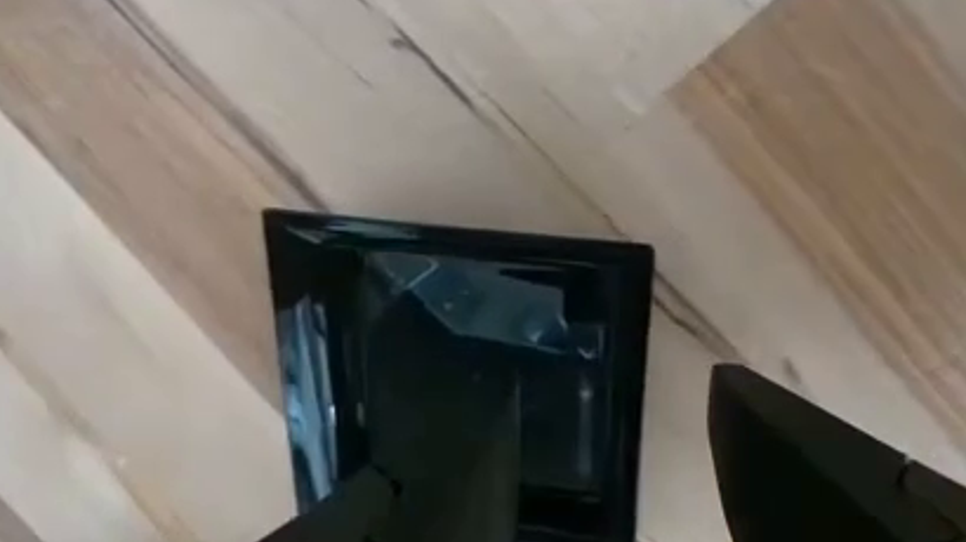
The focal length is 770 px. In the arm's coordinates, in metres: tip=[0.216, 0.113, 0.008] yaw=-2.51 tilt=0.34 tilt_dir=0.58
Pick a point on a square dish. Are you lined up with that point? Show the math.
Square dish: pixel (585, 298)
Spot straight below the gripper: (654, 336)
Gap right in the picture: about -0.011 m
Gap up in the picture: about 0.005 m
Picture right, in the arm's axes = (cos(yaw), sin(yaw)) = (cos(-2.51), sin(-2.51)) = (-0.807, -0.590)
Picture up, in the arm's axes = (-sin(yaw), cos(yaw)) = (0.590, -0.807)
Move = gap right * picture right + gap up * picture up = -0.011 * (-0.807, -0.590) + 0.005 * (0.590, -0.807) = (0.012, 0.002) m
Target = tip + move = (0.216, 0.113) + (0.012, 0.002) = (0.228, 0.115) m
Distance to move = sqrt(0.012^2 + 0.002^2) = 0.012 m
Lined up (within 0.02 m)? 0.012 < 0.02, so yes
